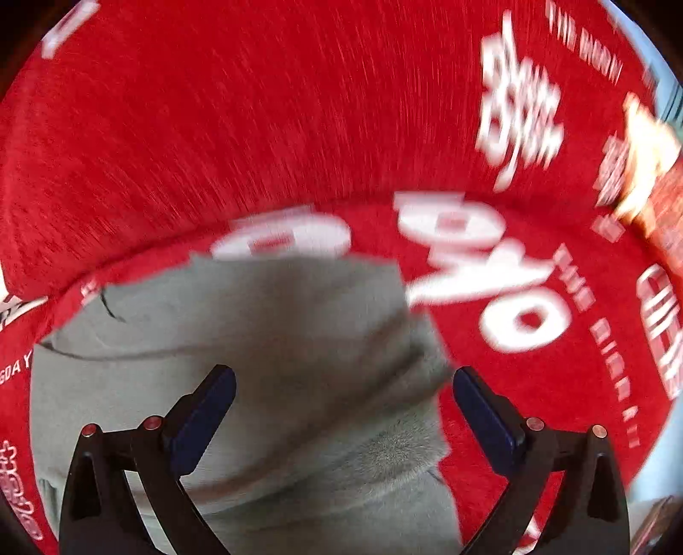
In three-dimensional space, how far apart are the spot at (337, 312) and the spot at (459, 91), in cm?

24.3 cm

Is the spot at (332, 342) nearer the camera than the spot at (296, 410), or is it the reverse?

the spot at (296, 410)

What's the range from the camera to the spot at (225, 483), in cm?

12.9 cm

The spot at (286, 260) and the spot at (372, 409): which is further from the camera?

the spot at (286, 260)

How far is the spot at (332, 342) to the spot at (286, 260), in cm?

8.8 cm

